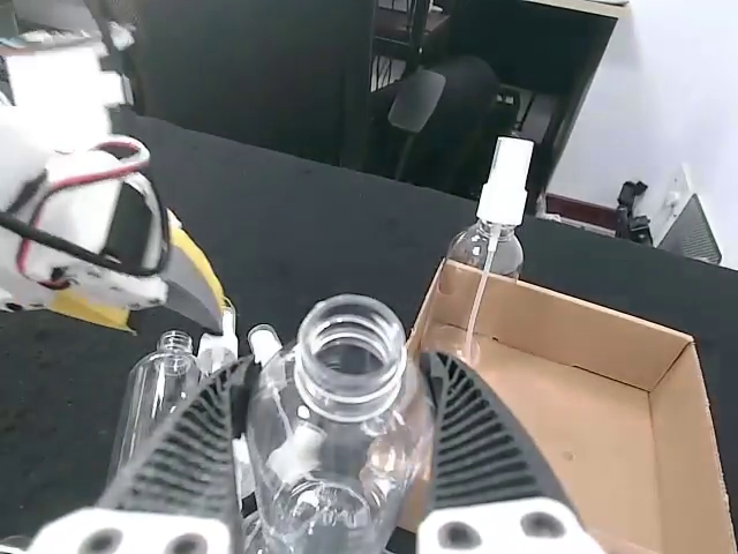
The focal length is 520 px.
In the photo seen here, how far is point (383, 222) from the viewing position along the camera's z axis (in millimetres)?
406

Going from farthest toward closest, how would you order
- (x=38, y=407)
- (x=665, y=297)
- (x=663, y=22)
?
(x=663, y=22)
(x=665, y=297)
(x=38, y=407)

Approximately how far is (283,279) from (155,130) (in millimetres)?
203

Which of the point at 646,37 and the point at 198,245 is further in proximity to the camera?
the point at 646,37

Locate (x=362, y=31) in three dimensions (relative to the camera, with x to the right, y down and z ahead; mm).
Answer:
(2, -264, 576)

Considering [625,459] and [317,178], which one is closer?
[625,459]

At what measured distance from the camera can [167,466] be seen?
0.297 feet

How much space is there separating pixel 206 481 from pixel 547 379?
272 millimetres

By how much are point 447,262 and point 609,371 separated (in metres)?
0.128

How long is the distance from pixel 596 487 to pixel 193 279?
0.230 meters

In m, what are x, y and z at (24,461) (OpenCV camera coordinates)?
(-0.160, 0.089, 0.250)

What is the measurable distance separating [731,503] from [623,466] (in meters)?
0.065

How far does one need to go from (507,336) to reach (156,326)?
8.47 inches

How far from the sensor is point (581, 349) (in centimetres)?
32.1

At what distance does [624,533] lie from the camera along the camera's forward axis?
0.259m

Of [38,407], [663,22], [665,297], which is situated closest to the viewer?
[38,407]

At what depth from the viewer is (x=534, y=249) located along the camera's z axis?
1.337 feet

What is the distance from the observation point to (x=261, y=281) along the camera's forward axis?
349mm

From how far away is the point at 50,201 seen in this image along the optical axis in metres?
0.174

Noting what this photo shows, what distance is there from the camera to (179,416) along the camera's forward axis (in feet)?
0.329

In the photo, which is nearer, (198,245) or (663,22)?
(198,245)

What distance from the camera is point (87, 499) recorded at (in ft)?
0.796

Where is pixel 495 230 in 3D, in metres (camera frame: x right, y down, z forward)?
(0.068, -0.022, 0.264)
